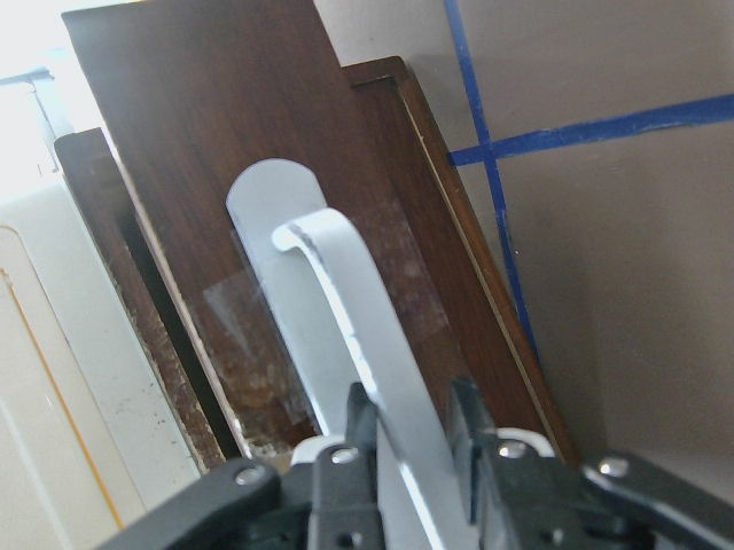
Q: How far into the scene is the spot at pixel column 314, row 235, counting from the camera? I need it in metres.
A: approximately 0.136 m
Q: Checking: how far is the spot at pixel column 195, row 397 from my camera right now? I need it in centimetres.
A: approximately 24.9 cm
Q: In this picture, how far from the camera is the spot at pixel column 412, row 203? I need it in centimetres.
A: approximately 31.7 cm
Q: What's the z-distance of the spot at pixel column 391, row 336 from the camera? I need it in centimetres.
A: approximately 13.6 cm
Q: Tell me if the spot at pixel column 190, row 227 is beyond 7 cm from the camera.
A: yes
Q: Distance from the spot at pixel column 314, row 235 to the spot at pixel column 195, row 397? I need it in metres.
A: approximately 0.148 m
